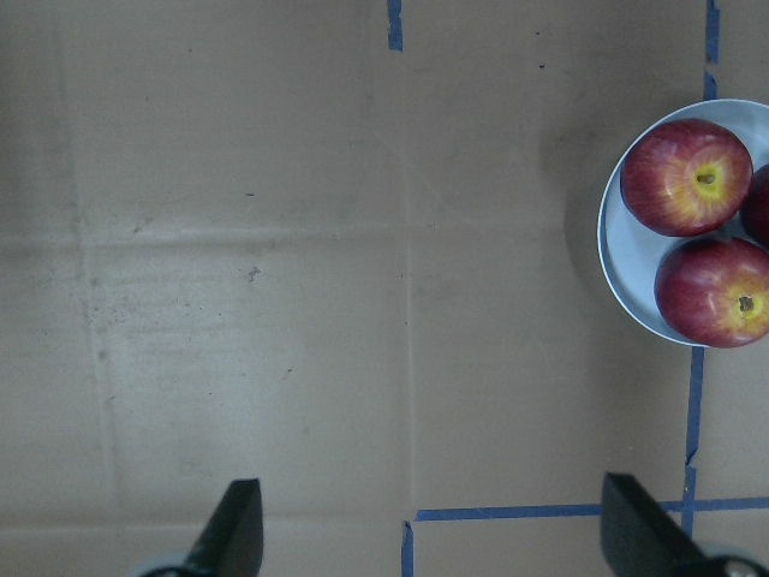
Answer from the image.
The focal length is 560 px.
Input: I want to add a text label beside the streaked apple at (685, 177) on its side facing the gripper. Should it go to the right or left of the streaked apple?
Output: left
Input: If a grasp were aimed at the exact centre of this view, on which side of the gripper would the streaked apple be, right or left?
Output: right
Input: Suppose the image is cut down the middle and the two halves trade places. Would the part of the plate at (631, 251) then sit in the right-hand half?
Output: no
